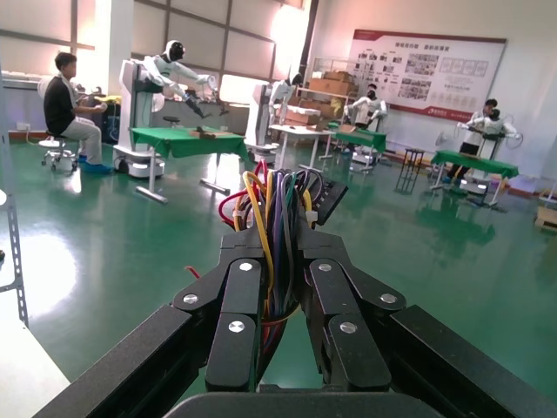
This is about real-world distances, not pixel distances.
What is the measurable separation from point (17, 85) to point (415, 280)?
5489 millimetres

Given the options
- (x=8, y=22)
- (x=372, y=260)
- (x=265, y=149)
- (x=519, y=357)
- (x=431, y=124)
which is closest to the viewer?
(x=519, y=357)

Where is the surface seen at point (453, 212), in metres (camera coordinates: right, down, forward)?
(2.392, 0.054, 5.349)

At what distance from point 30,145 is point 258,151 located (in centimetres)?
335.8

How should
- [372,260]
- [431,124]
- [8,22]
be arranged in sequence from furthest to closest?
[431,124], [8,22], [372,260]

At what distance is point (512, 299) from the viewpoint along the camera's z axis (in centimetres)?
321.4

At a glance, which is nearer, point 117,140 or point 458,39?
point 117,140

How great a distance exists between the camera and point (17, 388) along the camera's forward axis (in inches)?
28.08

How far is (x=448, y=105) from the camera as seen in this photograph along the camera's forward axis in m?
7.144

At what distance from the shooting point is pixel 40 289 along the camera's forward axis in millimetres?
2094

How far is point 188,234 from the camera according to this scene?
3.153 meters

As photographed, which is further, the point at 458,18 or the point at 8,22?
the point at 458,18

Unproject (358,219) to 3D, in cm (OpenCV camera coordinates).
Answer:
(92.5, 11.8, 453.2)

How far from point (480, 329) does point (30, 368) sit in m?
2.780

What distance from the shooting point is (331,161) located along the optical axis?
7391mm

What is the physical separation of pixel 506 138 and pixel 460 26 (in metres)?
2.129

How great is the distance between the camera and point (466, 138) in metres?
6.513

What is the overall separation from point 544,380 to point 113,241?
2.952 meters

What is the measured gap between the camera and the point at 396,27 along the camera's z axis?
7.410m

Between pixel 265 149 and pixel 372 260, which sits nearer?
pixel 372 260

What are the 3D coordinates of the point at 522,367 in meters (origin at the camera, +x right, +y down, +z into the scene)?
(1.489, 0.968, 2.390)

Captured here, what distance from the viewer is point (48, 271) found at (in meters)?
2.286

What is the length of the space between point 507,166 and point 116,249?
5830 mm
